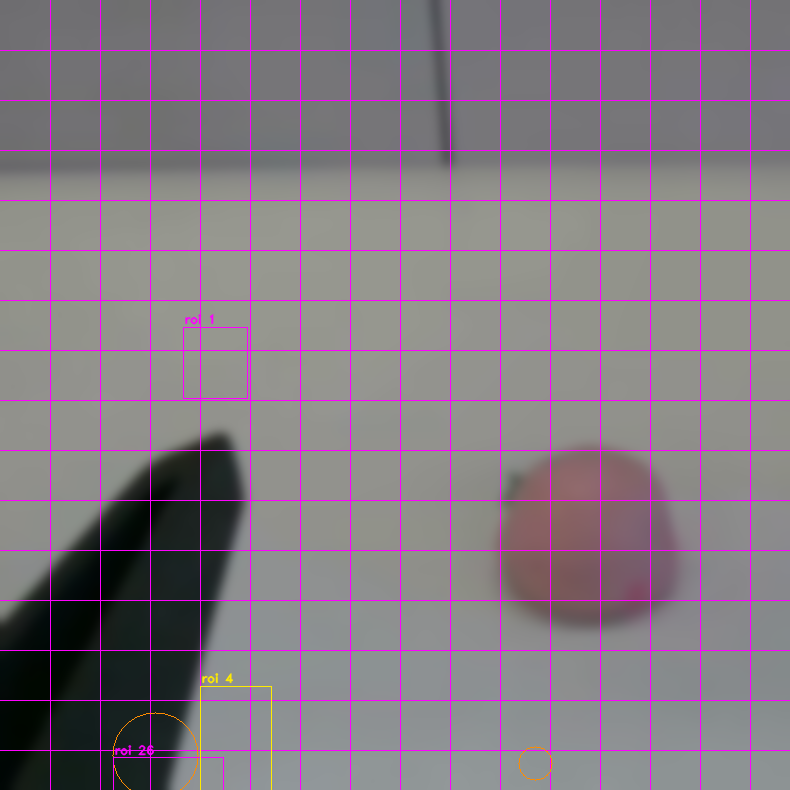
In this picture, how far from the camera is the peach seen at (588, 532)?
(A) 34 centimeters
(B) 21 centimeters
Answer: (A)
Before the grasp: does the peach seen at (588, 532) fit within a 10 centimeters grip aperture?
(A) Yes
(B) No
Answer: (A)
